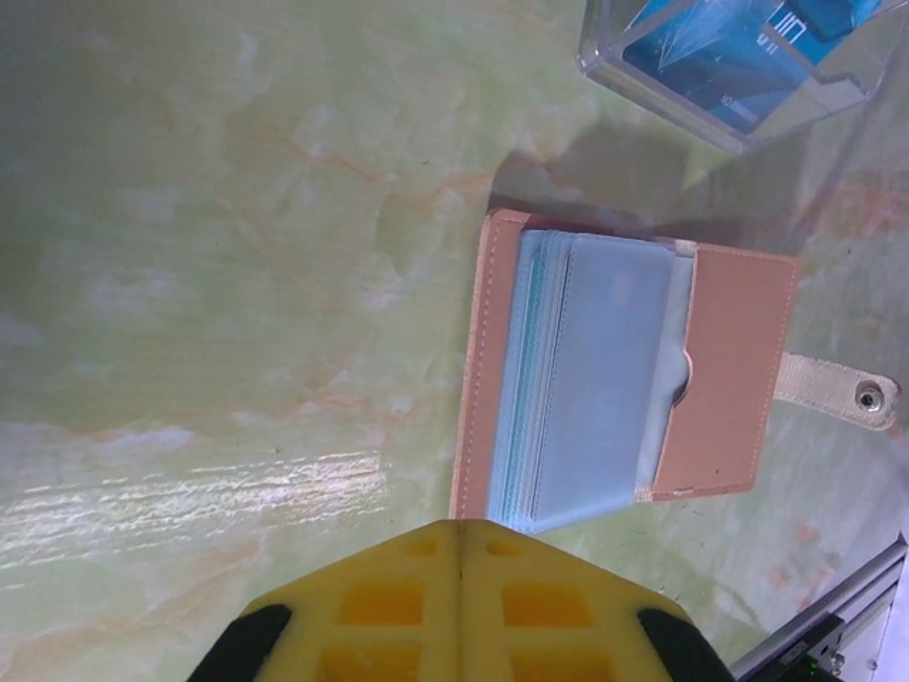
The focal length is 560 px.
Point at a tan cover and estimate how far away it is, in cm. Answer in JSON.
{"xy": [743, 290], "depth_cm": 22.1}
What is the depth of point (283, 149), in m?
0.121
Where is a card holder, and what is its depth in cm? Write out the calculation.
Pixel: (622, 355)
Opposite edges: (595, 514), (642, 241)
Size in the image = sqrt((642 - 595)^2 + (514 - 241)^2) = 277 px
True size: about 9.5 cm
Distance = focal length * true size / size in the image = 560 * 9.5 / 277 = 19.2 cm
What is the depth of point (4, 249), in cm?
9.6
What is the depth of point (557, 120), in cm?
16.8
